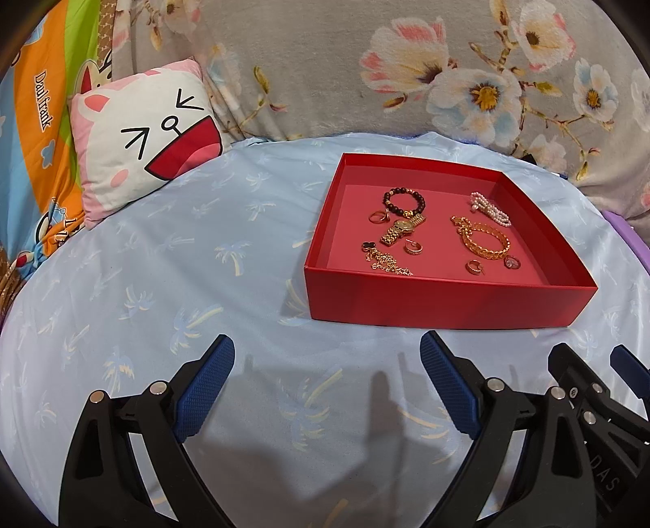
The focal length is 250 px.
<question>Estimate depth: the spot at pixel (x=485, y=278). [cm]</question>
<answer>19.9 cm</answer>
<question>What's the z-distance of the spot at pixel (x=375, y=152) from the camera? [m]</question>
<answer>0.411 m</answer>
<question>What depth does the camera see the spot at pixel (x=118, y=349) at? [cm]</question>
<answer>14.6 cm</answer>
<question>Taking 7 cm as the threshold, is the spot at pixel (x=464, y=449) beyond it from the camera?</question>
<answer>Yes</answer>
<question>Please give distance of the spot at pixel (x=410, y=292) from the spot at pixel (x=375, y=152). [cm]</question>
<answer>34.8 cm</answer>
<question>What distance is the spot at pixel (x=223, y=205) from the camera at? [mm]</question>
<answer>322 mm</answer>
